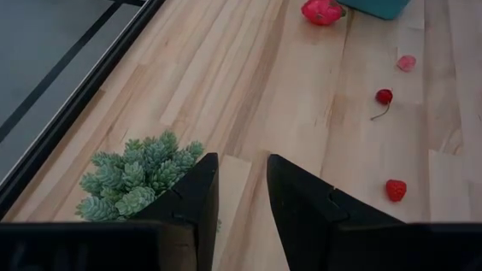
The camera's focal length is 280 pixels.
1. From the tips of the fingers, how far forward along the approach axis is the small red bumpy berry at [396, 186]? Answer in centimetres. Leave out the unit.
20.6
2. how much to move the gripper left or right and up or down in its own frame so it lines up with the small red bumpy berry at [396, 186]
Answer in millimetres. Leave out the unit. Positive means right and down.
220, 144
